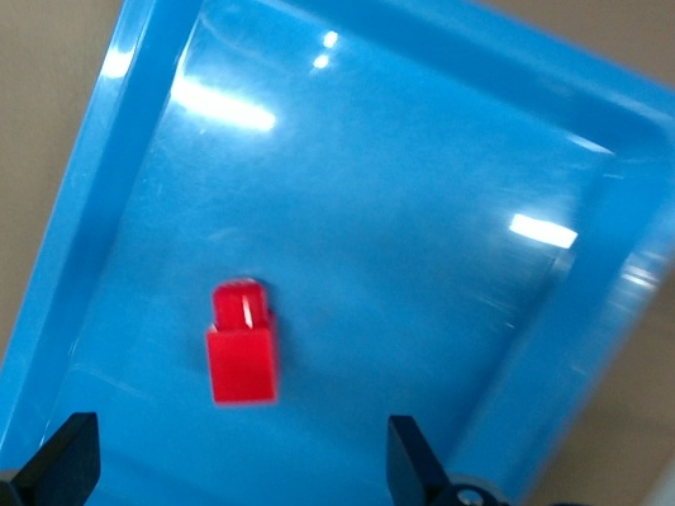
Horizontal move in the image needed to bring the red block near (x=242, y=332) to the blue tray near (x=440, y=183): right.
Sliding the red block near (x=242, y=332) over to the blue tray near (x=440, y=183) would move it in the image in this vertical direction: up.
